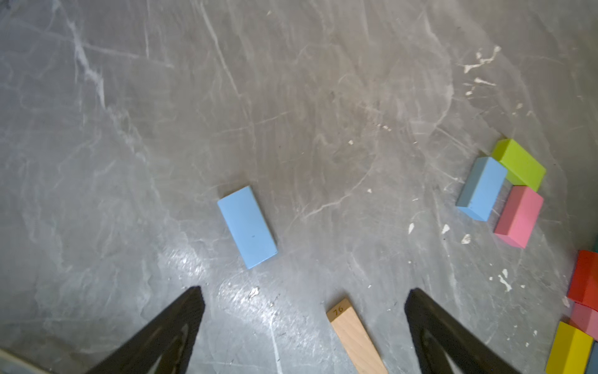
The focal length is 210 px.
Passing an item from the spot of the green block near [526, 173] to the spot of the light blue block near [239, 208], which image direction does it move: right or left? Answer: Left.
Tap the green block near [526, 173] on its side nearest the light blue block near [239, 208]. Does it scoot left or right as the camera sees it? Answer: Right.
After a horizontal flip of this frame, like a selfie preview, where would the pink block near [518, 220] appear: right or left? Answer: Left.
